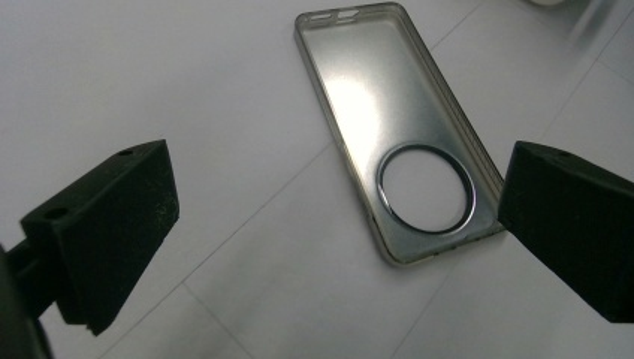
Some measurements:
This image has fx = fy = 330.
Please verify whether the lens is less than 30 cm from the case at (399, 135). (yes/no) yes
What's the camera depth reading for the spot at (133, 302)? [centimetres] I'd say 14.1 cm.
Can you tell how far the spot at (296, 250) is from the camera? [centimetres] 15.9 cm from the camera.
How far does the camera sit from the spot at (388, 244)? [centimetres] 16.1 cm from the camera.
In this picture, how far from the camera is the spot at (323, 325)? [centimetres] 14.8 cm or so.
